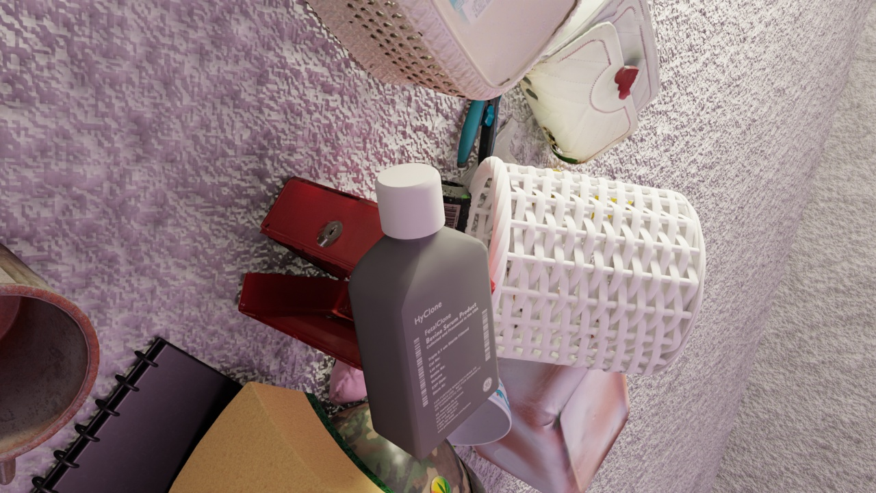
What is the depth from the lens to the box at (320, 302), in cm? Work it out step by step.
Edges: (344, 191), (297, 340)
Physical size across the view ≈ 12.2 cm
Size in the image = √((344 − 297)² + (340 − 191)²) = 156 px
Focal length ≈ 630 px
Depth = focal length × physical size / size in the image = 630 × 12.2 / 156 = 49.3 cm
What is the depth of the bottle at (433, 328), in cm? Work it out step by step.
Edges: (398, 164), (427, 455)
Physical size across the view ≈ 17.8 cm
Size in the image = √((427 − 398)² + (455 − 164)²) = 292 px
Depth = focal length × physical size / size in the image = 630 × 17.8 / 292 = 38.4 cm
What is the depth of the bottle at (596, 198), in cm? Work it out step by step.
Edges: (551, 169), (634, 205)
Physical size across the view ≈ 10.8 cm
Size in the image = √((634 − 551)² + (205 − 169)²) = 90 px
Depth = focal length × physical size / size in the image = 630 × 10.8 / 90 = 75.6 cm
